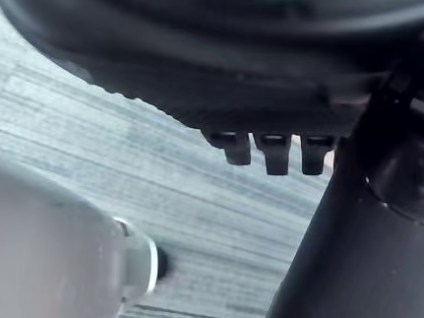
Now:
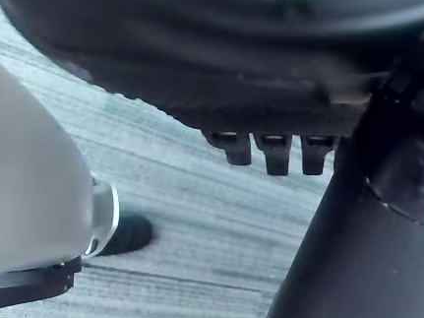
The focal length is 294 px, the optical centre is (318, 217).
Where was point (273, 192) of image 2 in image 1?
[293, 223]
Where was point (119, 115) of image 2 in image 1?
[141, 144]
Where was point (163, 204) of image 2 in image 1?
[181, 234]
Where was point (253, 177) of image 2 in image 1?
[272, 207]
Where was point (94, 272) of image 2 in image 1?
hidden
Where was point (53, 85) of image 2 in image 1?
[78, 112]
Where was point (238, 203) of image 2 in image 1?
[256, 233]
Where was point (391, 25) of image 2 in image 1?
on the gripper
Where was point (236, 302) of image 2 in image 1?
out of view
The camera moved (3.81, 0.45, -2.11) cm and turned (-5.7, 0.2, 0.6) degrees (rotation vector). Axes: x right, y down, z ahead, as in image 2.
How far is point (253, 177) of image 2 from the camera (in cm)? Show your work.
In image 1: (272, 207)
Lens distortion: small
Without the rotation = (272, 207) rotated by (5.7, -0.2, -0.6) degrees = (270, 178)
Parallax in x = 270 − 253 = 17 px
Pixels from centre = 270 − 318 = -48 px
Depth = (focal length × move right − pixels from centre × move ahead) ÷ parallax = (294 × 3.81 − (-48) × (-2.11)) ÷ 17 = (1120.14 − 101.28) ÷ 17 = 1018.86 ÷ 17 = 59.9 cm
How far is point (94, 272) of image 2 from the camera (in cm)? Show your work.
In image 1: hidden, so can't triangulate
Depth ≈ 45.2 cm
